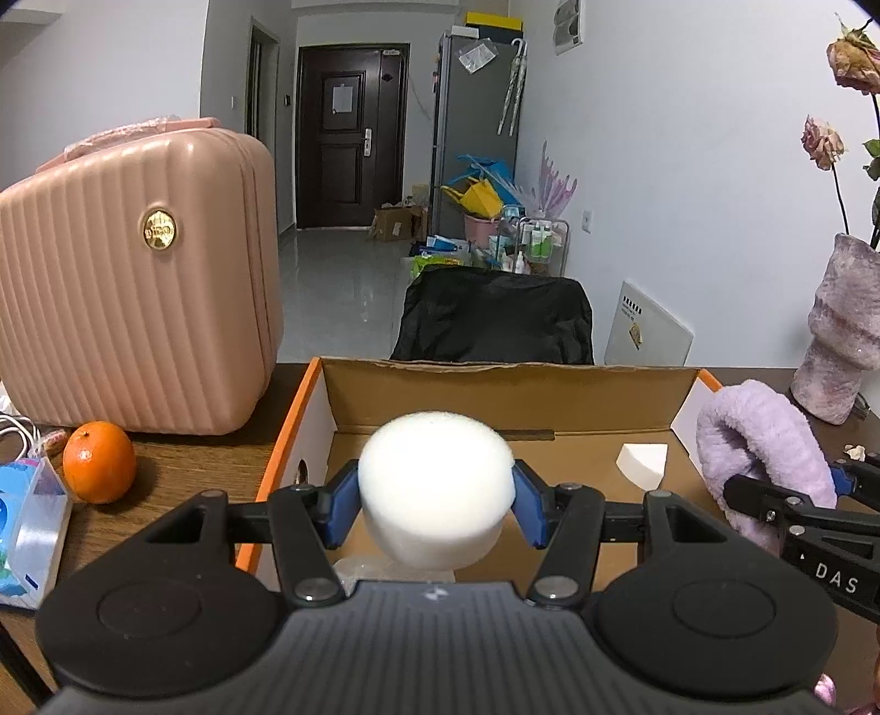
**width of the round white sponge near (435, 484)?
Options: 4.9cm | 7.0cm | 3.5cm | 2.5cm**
4.9cm

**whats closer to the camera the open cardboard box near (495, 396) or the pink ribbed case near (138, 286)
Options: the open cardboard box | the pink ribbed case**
the pink ribbed case

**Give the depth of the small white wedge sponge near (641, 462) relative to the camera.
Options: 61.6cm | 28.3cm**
28.3cm

